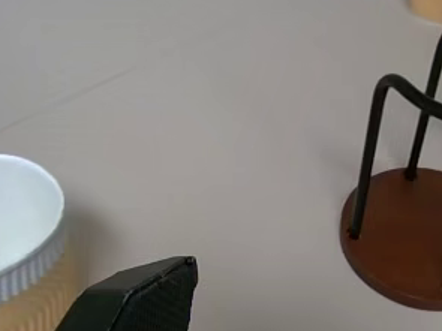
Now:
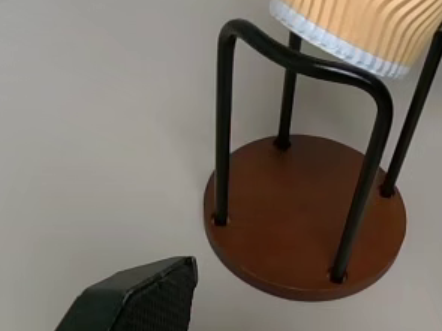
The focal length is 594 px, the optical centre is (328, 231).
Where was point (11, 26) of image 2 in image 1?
[196, 63]
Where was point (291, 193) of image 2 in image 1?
[415, 218]
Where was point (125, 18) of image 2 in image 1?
[286, 61]
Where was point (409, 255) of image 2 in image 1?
out of view
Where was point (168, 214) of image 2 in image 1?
[310, 225]
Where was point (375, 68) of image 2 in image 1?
out of view
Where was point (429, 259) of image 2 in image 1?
out of view
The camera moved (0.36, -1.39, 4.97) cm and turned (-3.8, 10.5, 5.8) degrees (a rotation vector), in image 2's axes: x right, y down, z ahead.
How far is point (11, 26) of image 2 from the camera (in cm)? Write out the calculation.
Same point in image 1: (196, 63)
Lens distortion: too large to triangulate
Estimated depth: about 35.9 cm
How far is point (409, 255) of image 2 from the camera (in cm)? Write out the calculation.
Same point in image 1: out of view, so can't triangulate
Estimated depth: about 30.5 cm
